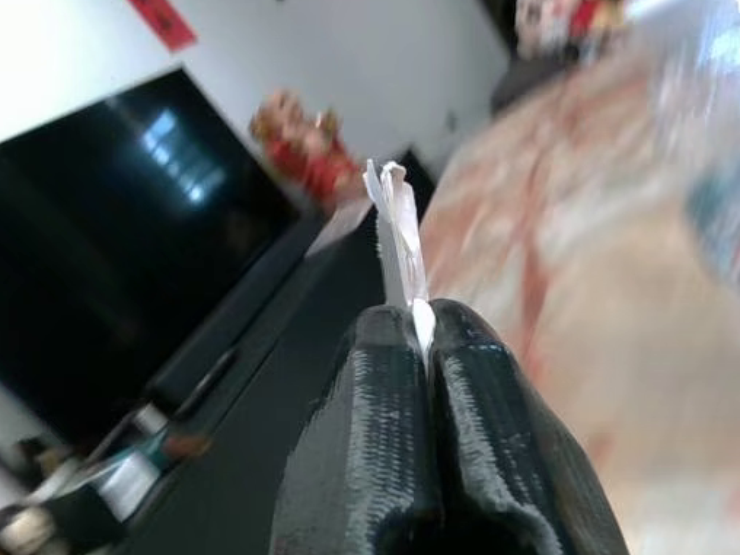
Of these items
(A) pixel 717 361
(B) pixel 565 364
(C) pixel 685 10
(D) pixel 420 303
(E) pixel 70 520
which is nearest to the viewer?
(D) pixel 420 303

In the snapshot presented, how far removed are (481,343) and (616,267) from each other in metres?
0.29

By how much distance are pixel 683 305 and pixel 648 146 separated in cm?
20.9

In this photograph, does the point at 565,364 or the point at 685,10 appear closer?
the point at 685,10

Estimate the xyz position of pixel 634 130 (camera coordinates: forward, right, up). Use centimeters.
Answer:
(48.0, 21.5, 11.9)

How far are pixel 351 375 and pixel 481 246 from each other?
43.2cm

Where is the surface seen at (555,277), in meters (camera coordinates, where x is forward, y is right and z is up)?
(0.372, 0.117, 0.000)

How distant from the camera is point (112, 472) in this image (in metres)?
0.93

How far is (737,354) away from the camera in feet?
0.76

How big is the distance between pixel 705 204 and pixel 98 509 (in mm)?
930

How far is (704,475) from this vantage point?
199 mm

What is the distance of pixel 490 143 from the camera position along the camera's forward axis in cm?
73.5

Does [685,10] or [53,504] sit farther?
[53,504]

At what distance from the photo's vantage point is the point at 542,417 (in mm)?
66

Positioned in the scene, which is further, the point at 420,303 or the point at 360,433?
the point at 420,303

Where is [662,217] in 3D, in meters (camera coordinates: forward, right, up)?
(0.346, 0.171, 0.035)

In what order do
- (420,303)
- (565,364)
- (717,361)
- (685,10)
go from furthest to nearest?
1. (565,364)
2. (717,361)
3. (685,10)
4. (420,303)

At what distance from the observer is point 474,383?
0.07m

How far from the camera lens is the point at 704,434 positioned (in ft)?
0.69

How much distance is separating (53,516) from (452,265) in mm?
794

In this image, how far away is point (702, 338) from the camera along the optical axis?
248 millimetres

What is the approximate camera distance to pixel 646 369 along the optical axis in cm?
25.6

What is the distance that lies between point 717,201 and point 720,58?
4.3 centimetres
